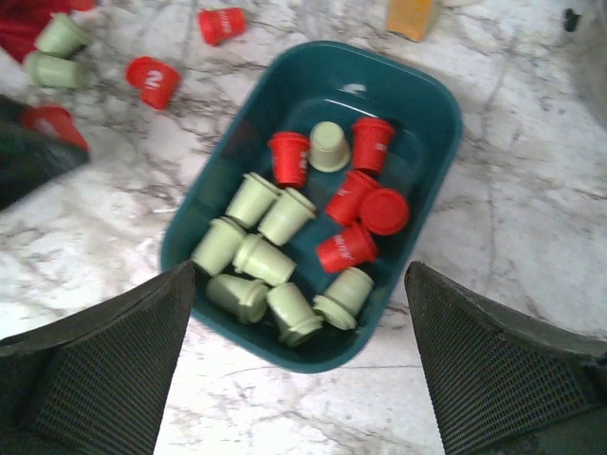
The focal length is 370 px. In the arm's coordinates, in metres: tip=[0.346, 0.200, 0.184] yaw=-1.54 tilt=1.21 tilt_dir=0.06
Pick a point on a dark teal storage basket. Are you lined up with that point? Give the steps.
Dark teal storage basket: at (321, 81)
Where the gripper would land if lowered vertically: (314, 314)
Error right in the image ~ 0.009 m
Error up in the image ~ 0.210 m
Image right, in the arm's axes = (cos(yaw), sin(yaw)) = (cos(-1.54), sin(-1.54)) = (0.031, -1.000)
Image up, in the arm's axes = (-sin(yaw), cos(yaw)) = (1.000, 0.031)
Move = error right * image right + error up * image up = 0.009 * (0.031, -1.000) + 0.210 * (1.000, 0.031) = (0.210, -0.002) m
Goal = tip + move = (0.346, 0.200) + (0.210, -0.002) = (0.556, 0.198) m
Length of the move = sqrt(0.210**2 + (-0.002)**2) = 0.210 m
Lined up (within 0.02 m)? 0.210 >= 0.02, so no
